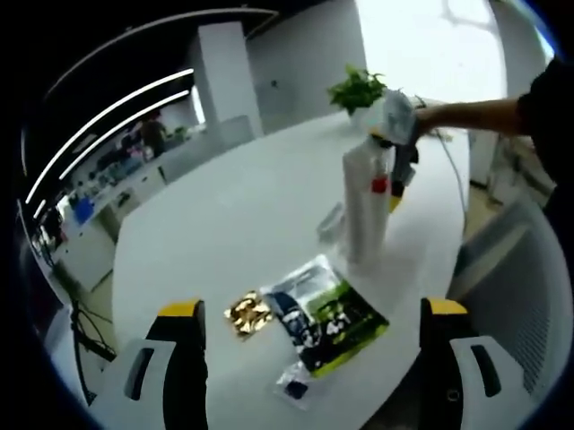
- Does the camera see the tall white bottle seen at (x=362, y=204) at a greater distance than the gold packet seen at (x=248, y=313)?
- No
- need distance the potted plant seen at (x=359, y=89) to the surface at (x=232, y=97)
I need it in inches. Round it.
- I get 83 in.
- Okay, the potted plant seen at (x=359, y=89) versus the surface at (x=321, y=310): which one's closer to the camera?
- The nearer one is the surface at (x=321, y=310).
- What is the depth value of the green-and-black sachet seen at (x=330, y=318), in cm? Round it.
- That's 23 cm.
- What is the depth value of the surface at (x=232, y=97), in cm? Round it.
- The surface at (x=232, y=97) sits about 210 cm away.
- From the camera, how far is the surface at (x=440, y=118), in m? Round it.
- That's 0.22 m.
